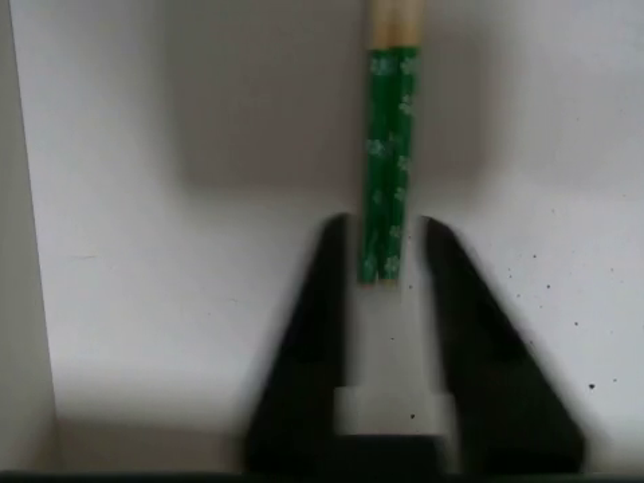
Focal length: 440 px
deeper of the spot at (332, 24) and the spot at (623, 385) = the spot at (623, 385)
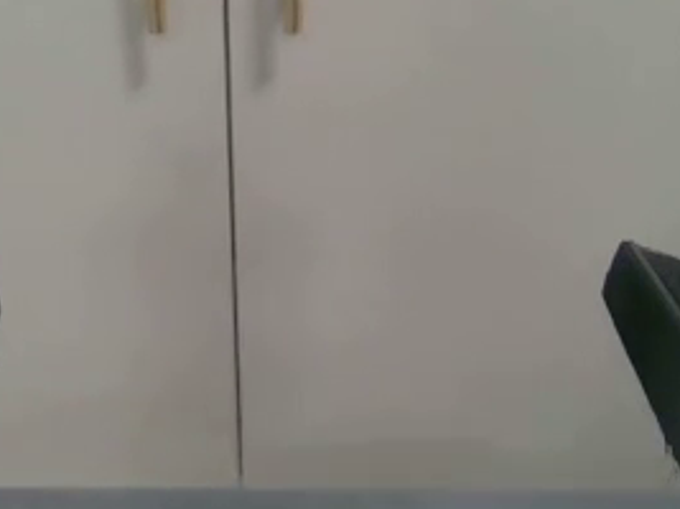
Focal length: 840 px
deeper of the spot at (24, 136) and the spot at (187, 467) = the spot at (187, 467)
